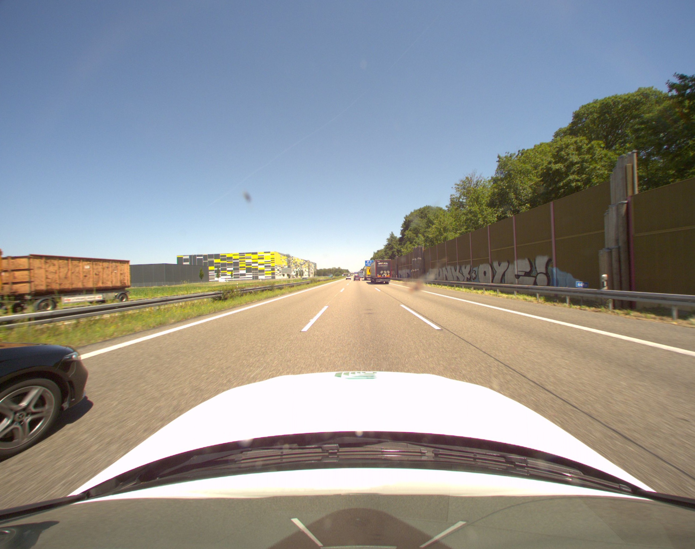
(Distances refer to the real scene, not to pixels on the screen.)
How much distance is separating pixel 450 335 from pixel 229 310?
992 cm

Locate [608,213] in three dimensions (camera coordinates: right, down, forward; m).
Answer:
(12.08, -2.76, 12.26)

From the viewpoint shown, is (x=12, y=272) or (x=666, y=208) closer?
(x=666, y=208)

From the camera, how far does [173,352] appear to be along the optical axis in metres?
5.45

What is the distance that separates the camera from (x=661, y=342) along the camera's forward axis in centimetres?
538

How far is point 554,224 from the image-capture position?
655 inches

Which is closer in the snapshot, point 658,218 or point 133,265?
point 658,218

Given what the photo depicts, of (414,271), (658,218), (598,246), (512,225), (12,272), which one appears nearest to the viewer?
(658,218)

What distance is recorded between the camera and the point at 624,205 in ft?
35.1

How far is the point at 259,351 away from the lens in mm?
5348

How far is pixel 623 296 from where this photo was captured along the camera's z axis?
9212 millimetres

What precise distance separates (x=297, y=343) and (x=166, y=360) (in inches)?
98.8

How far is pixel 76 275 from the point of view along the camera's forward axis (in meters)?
18.9

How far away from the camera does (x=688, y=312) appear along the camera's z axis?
8.60 metres

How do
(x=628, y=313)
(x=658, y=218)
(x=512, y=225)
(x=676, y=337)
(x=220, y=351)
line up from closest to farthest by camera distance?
(x=220, y=351) → (x=676, y=337) → (x=628, y=313) → (x=658, y=218) → (x=512, y=225)

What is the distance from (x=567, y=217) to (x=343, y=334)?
1672cm

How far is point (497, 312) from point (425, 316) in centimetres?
278

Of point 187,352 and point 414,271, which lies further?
point 414,271

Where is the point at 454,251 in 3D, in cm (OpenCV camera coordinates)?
(1331, -273, 3394)

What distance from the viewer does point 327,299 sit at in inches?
672

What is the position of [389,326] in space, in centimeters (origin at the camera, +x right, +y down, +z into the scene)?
(109, 156, 768)

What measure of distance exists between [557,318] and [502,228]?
16.6 meters

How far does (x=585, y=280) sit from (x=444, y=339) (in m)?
14.0
